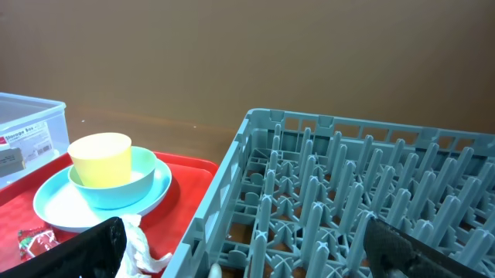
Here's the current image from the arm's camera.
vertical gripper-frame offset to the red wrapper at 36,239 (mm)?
155 mm down relative to the gripper axis.
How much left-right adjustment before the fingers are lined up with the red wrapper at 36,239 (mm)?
Roughly 243 mm left for the red wrapper at 36,239.
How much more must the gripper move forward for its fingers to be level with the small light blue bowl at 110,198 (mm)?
The small light blue bowl at 110,198: 190 mm.
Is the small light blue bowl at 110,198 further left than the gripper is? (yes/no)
yes
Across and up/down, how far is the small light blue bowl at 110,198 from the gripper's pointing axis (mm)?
To line the gripper up with the small light blue bowl at 110,198 in its own frame, it should move 176 mm left and 135 mm down.
